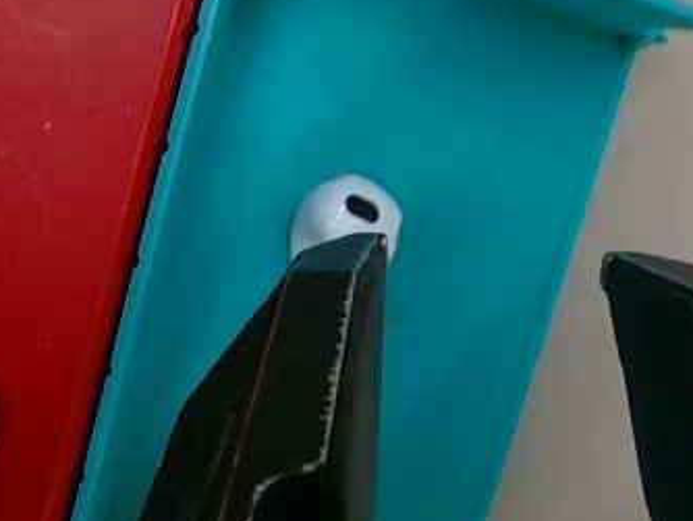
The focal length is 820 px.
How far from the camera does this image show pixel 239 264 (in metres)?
0.15

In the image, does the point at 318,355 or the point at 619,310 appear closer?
the point at 318,355

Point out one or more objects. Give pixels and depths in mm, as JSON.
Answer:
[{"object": "teal-side earbud", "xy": [345, 210], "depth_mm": 137}]

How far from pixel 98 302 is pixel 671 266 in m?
0.09

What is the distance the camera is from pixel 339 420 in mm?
65

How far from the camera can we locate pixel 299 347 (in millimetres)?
72

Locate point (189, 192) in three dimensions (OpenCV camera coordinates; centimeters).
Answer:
(-2.7, -1.2, 14.5)

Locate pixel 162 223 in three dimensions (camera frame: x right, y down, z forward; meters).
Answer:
(-0.031, -0.007, 0.144)

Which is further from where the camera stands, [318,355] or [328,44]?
[328,44]

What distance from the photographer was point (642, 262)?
92 mm

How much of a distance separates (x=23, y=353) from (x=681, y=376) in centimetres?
11.5

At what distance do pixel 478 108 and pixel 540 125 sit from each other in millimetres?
12

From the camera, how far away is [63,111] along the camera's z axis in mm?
144

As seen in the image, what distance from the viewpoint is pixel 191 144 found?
14.2cm

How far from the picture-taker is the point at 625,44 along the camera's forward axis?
0.15m

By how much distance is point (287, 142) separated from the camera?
14.6cm

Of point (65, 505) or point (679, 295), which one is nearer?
point (679, 295)

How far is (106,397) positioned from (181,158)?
41 mm
